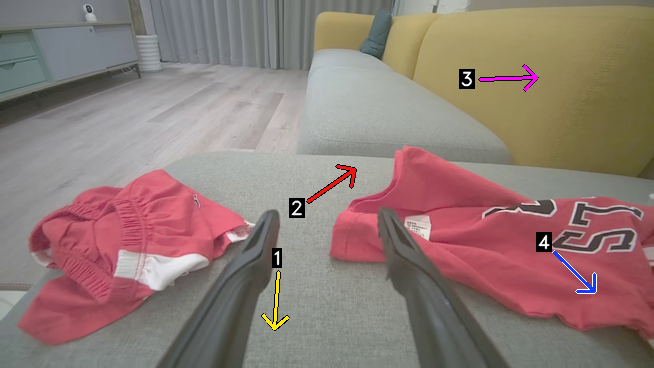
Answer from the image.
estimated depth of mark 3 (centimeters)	62.8
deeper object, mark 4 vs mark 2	mark 2
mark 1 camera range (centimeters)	18.5
